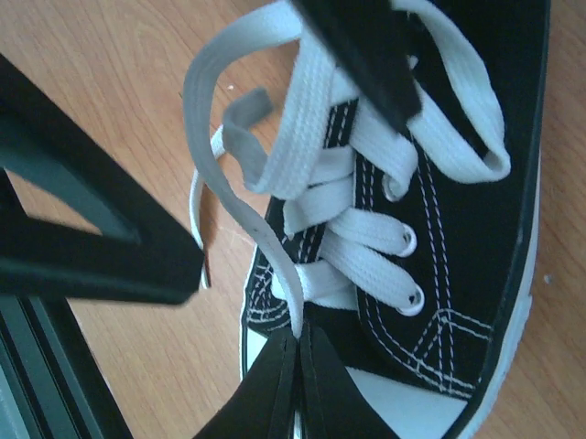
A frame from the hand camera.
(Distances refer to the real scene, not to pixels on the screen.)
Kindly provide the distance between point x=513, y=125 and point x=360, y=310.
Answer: roughly 6.8 cm
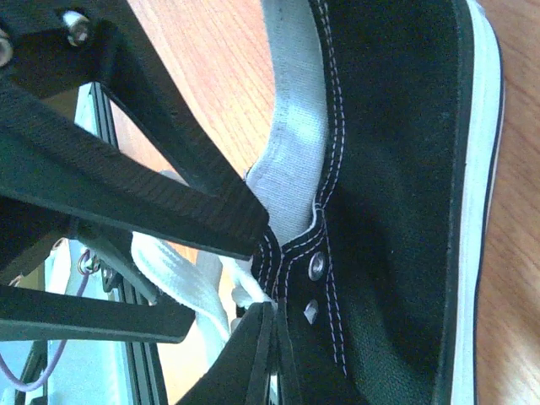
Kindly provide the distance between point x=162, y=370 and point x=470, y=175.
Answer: roughly 27.2 cm
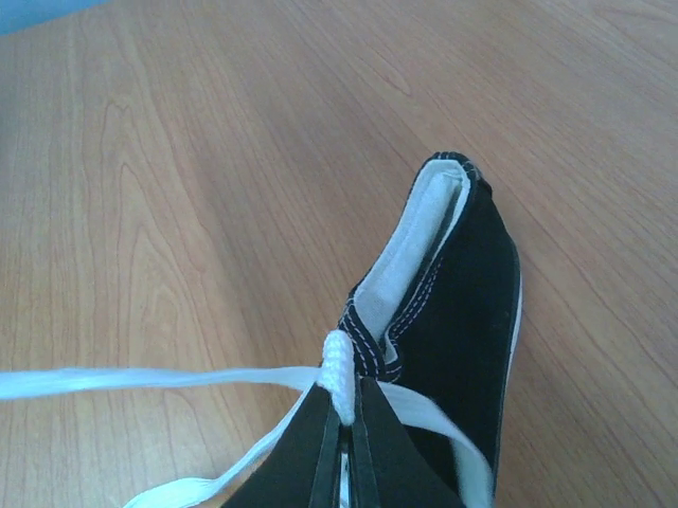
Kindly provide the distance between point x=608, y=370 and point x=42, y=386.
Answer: roughly 26.6 cm
